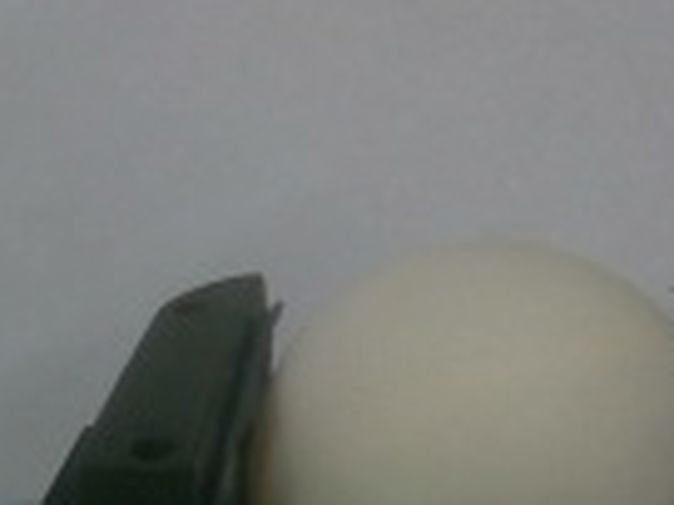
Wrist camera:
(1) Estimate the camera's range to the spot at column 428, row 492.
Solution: Roughly 2.6 in
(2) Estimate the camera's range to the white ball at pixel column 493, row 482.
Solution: Roughly 2.6 in
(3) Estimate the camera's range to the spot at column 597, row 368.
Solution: Roughly 2.7 in
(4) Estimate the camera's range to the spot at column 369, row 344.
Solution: Roughly 2.9 in
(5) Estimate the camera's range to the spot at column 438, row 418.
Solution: Roughly 2.6 in
